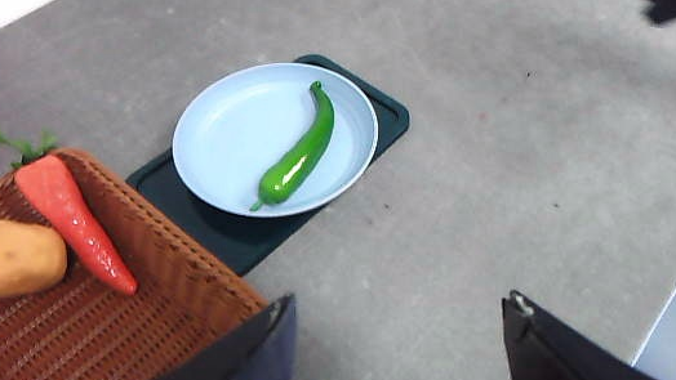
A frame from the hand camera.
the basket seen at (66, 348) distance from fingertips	0.439 metres
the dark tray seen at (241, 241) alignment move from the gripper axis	0.147 metres to the left; 0.157 metres down
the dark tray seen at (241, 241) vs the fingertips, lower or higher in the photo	higher
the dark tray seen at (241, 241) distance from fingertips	0.438 metres
